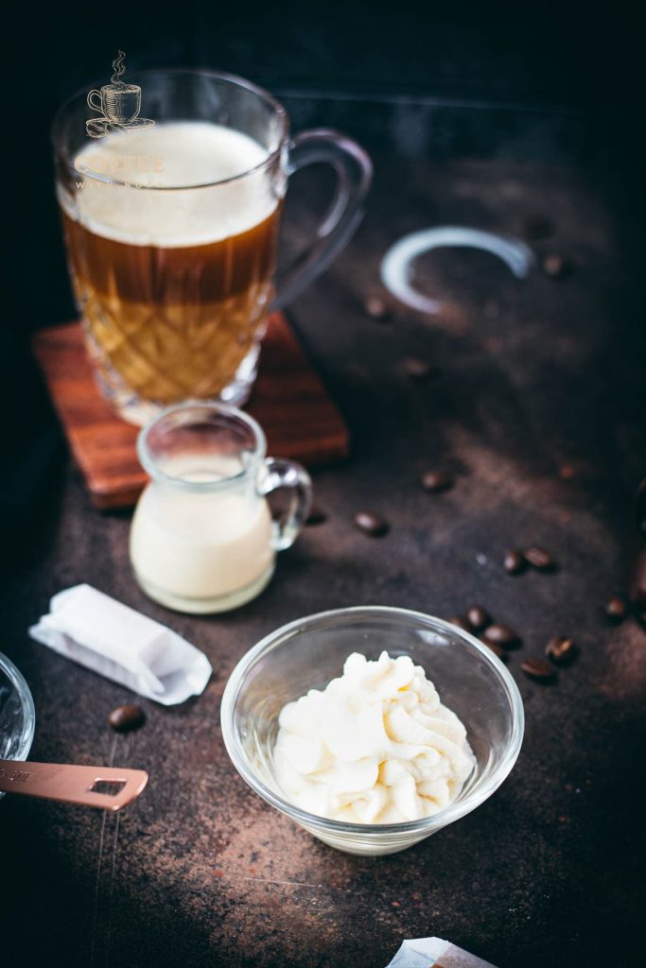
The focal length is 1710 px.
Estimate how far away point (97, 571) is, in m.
0.589
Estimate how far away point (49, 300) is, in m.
0.704
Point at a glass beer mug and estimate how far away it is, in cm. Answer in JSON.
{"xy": [187, 228], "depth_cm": 57.4}
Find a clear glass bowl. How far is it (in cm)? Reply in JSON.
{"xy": [323, 662], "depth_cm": 53.9}
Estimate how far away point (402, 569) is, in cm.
59.8
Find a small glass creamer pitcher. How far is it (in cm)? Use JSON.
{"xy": [211, 509], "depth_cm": 56.5}
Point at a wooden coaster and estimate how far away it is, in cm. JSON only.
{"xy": [114, 438], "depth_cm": 62.4}
